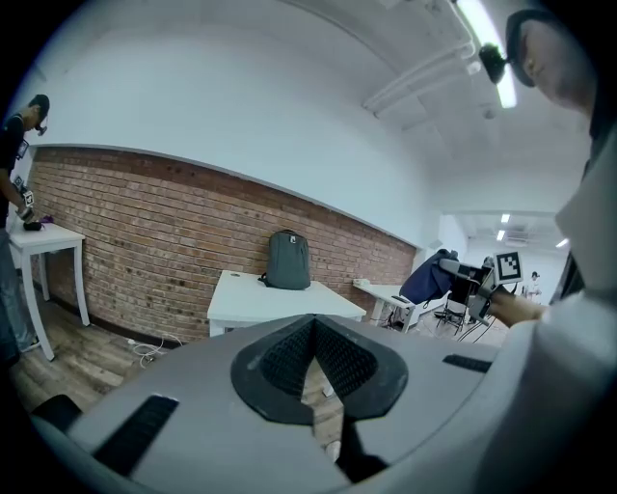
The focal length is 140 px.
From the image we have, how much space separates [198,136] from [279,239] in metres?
0.88

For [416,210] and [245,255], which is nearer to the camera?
[245,255]

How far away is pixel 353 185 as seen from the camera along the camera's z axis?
121.5cm

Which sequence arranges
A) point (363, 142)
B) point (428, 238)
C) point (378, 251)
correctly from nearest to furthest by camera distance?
point (363, 142) < point (378, 251) < point (428, 238)

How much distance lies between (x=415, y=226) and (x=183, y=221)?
2.55 metres

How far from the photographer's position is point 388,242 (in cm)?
175.7

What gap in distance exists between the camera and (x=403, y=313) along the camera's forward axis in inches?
84.77

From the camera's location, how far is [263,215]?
3.435 ft

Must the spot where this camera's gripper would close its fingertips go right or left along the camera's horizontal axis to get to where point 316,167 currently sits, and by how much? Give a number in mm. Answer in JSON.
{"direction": "right", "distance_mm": 45}

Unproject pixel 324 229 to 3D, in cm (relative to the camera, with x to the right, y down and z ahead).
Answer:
(13.1, -14.5, 129.7)

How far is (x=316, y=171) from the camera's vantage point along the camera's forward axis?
1039 mm

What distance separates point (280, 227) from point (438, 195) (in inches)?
109.06

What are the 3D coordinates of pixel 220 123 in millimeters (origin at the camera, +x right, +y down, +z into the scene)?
(-584, -798, 689)

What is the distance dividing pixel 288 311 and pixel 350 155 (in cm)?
132.0

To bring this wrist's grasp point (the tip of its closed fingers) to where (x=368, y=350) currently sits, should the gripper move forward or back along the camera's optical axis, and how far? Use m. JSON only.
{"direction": "back", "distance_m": 0.050}

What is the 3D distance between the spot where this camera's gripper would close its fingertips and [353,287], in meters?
1.55

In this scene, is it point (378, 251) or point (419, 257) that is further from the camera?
point (419, 257)

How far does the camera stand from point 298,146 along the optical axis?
3.112 ft

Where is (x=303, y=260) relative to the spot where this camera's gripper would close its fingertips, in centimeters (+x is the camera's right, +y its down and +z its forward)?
(-5.3, 4.7, 86.5)

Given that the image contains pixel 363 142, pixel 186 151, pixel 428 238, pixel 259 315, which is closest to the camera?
pixel 259 315

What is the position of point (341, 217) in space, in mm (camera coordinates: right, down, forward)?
(309, -268, 1374)

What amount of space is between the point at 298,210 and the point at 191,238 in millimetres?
825

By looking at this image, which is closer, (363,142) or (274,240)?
(274,240)

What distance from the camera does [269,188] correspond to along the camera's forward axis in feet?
3.42

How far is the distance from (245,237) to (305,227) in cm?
48.7

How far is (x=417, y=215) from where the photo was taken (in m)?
1.82

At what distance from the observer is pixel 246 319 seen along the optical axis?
0.48 meters
